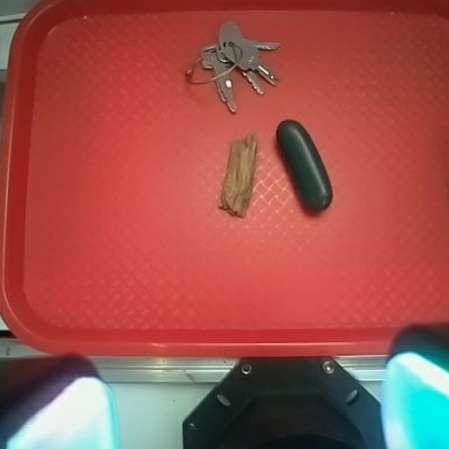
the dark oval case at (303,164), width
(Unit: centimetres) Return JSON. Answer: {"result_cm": 2.5}
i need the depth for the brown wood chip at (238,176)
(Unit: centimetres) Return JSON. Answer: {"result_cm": 27.8}
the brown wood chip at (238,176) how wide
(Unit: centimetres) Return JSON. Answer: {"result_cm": 2.1}
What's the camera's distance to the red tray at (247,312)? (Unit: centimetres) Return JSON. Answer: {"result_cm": 28.4}
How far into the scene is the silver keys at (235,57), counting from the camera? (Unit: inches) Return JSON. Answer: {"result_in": 11.7}
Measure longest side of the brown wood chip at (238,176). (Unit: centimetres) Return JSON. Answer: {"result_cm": 6.2}
